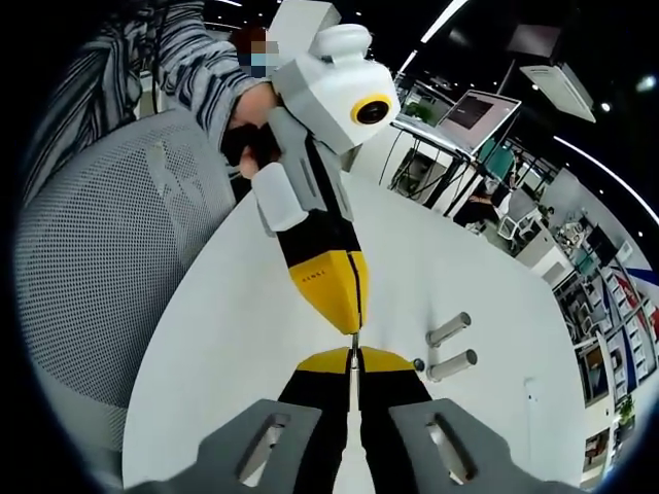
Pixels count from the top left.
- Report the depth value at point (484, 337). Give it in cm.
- 29.6 centimeters
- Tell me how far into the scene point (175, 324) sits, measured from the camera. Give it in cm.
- 15.6 centimeters
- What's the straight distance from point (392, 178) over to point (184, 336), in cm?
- 218.1 centimeters
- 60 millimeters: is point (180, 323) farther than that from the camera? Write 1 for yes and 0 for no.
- 1
